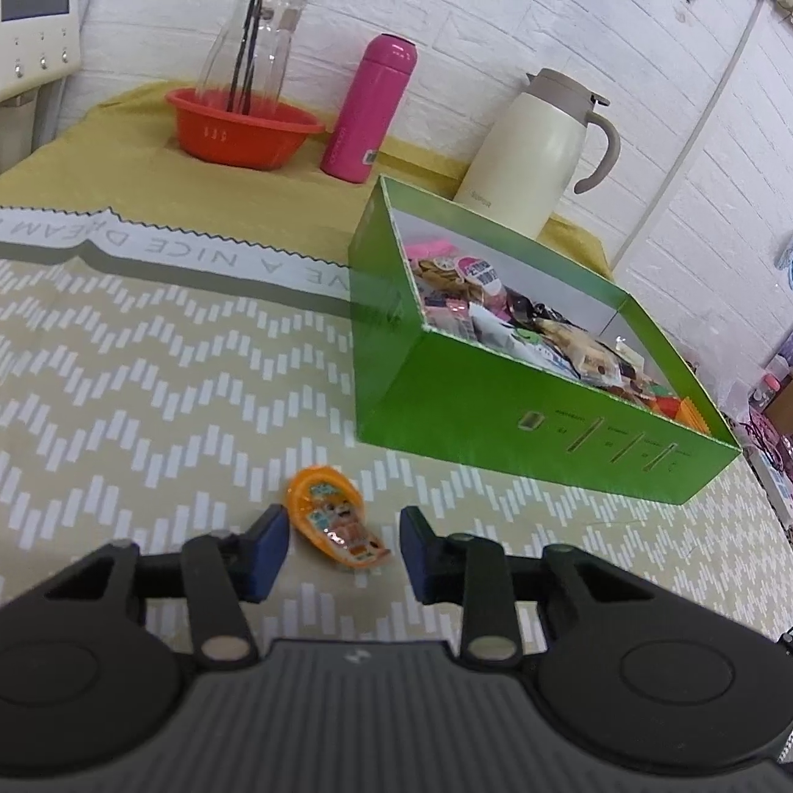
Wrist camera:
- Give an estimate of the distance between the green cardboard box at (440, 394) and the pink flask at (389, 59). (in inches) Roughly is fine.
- ~17 inches
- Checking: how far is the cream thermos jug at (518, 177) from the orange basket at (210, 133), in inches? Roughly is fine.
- It's about 15 inches.
